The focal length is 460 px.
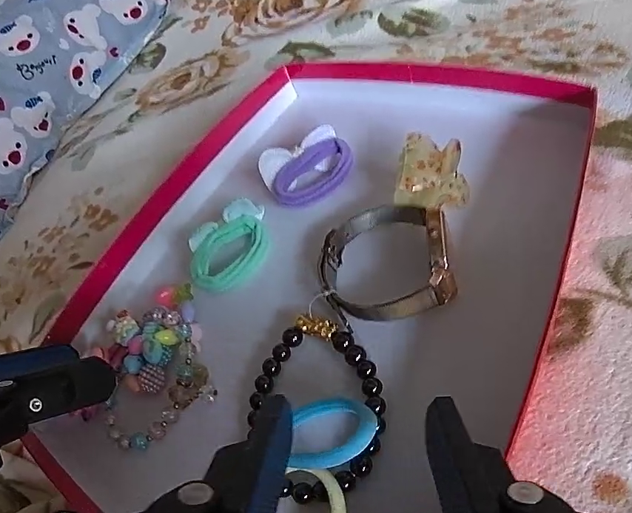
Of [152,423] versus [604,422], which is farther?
[152,423]

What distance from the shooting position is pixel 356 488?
5.47 inches

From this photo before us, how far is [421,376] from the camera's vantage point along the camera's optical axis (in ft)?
0.521

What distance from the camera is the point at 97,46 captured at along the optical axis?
545 mm

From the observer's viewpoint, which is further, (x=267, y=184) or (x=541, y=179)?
(x=267, y=184)

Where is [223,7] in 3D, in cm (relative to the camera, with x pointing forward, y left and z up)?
(53.2, 12.8, 33.1)

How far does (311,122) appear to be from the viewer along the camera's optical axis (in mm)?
293

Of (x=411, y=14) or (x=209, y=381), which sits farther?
(x=411, y=14)

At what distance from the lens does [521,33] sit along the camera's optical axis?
32.7 centimetres

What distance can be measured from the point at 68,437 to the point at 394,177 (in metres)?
0.216

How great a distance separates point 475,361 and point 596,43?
29.0 centimetres

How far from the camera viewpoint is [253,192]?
0.265m

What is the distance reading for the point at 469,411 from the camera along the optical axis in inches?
5.59

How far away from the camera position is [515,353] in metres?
0.149

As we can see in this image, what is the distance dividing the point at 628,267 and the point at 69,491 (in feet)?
0.832

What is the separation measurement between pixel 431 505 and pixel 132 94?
602mm

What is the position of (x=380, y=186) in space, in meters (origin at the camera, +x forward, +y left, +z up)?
(0.234, -0.033, 0.037)

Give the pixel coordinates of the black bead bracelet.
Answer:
[315,367]
